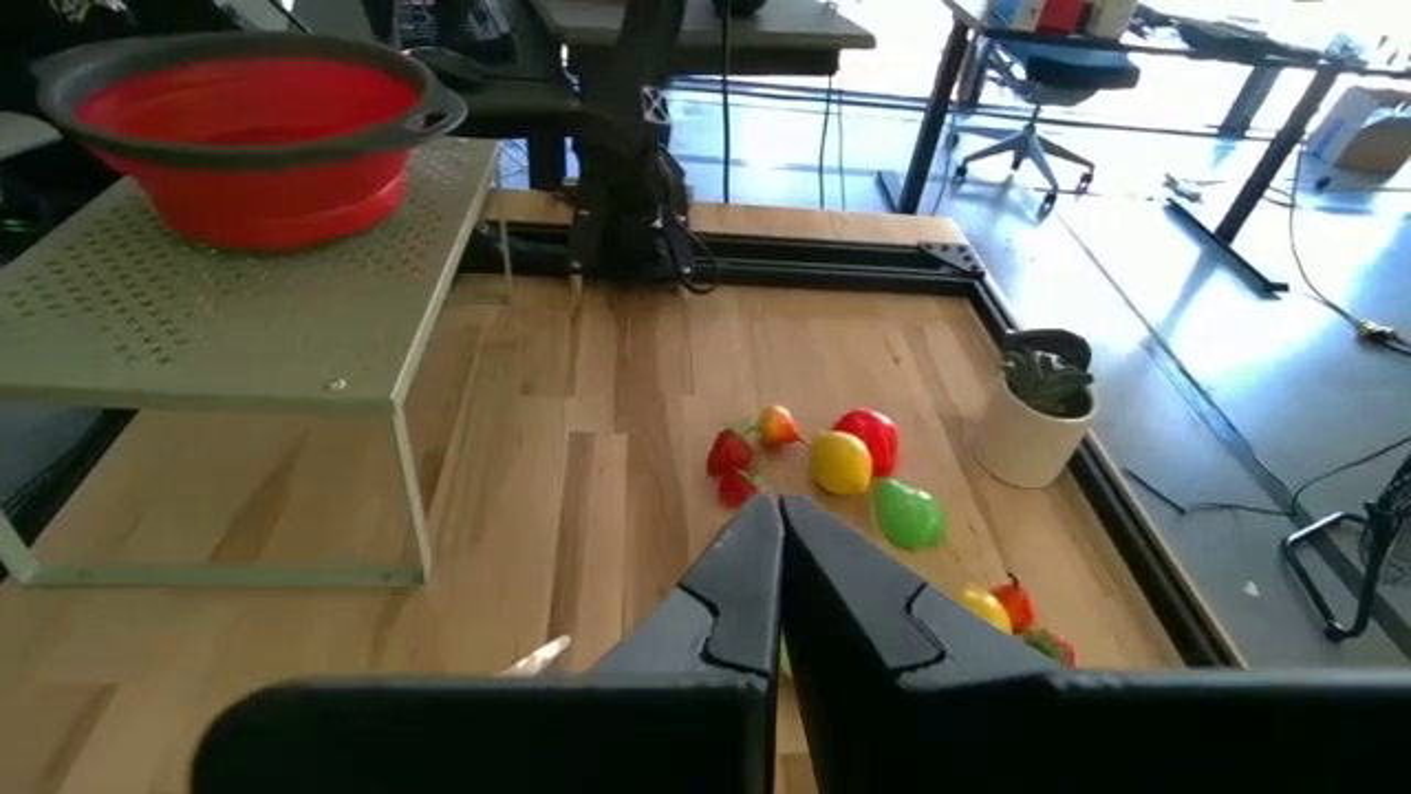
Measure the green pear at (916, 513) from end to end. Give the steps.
True size ≈ 4.8 cm
Edges: (874, 513), (942, 513)
Size in pixels = 942 − 874 = 68 px
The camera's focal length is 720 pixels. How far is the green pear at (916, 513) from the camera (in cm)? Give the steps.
Depth = focal length × true size / size in pixels = 720 × 4.8 / 68 = 50.8 cm
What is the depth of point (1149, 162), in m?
3.465
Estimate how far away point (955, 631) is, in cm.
6.4
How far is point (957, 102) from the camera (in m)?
3.451
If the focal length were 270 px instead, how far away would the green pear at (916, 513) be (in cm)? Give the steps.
Depth = focal length × true size / size in pixels = 270 × 4.8 / 68 = 19.1 cm
